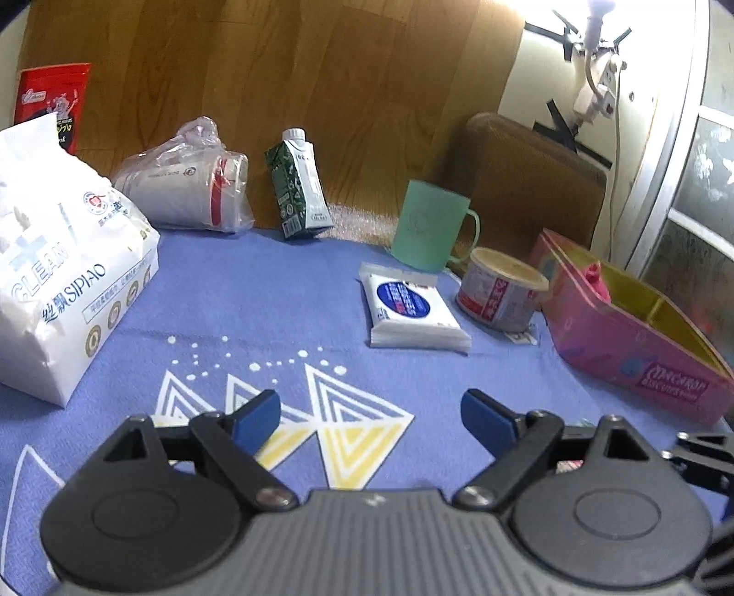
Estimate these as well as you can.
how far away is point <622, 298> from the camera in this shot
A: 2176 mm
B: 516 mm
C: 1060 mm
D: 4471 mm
B
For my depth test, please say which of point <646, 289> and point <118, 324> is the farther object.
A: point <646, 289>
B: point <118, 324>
A
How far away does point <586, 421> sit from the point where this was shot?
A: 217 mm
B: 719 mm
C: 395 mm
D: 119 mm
A
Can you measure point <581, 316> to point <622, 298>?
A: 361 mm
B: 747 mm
A
